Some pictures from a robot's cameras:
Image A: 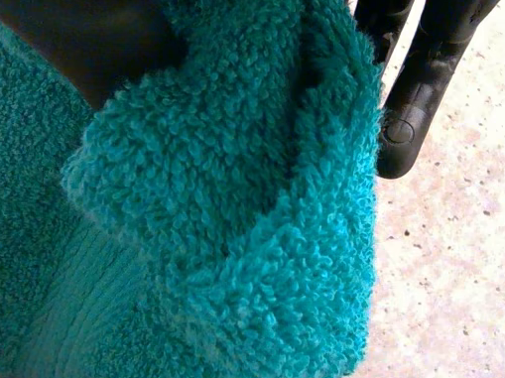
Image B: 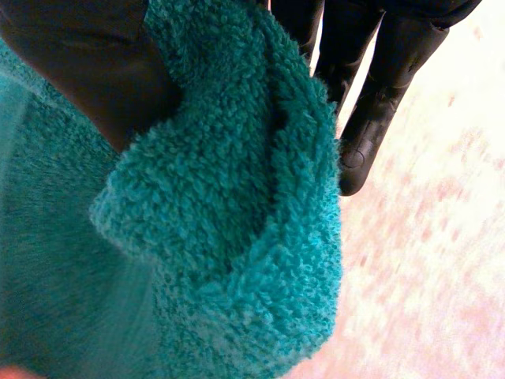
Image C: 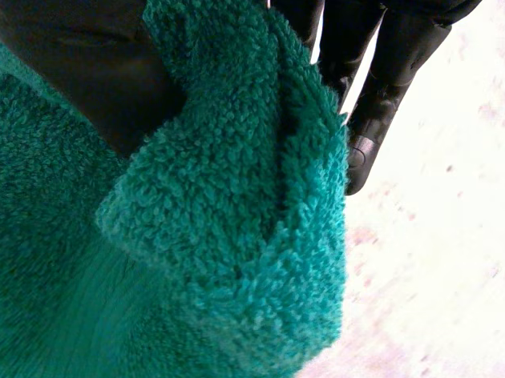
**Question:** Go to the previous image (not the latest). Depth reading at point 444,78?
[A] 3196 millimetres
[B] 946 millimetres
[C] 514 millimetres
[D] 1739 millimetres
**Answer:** C

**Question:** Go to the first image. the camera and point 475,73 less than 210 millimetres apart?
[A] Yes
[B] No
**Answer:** B

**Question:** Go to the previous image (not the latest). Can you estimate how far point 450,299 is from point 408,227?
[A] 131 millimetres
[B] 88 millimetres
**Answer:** A

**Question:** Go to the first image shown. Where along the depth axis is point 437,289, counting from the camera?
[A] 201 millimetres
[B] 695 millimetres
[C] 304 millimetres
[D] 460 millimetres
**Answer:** D

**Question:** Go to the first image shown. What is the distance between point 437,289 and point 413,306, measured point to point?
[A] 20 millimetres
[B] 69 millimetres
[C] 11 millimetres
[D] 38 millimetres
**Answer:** D

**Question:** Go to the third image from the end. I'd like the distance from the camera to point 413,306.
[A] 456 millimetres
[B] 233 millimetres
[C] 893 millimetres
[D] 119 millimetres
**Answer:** A

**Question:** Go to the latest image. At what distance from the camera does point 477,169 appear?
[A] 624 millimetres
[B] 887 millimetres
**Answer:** A

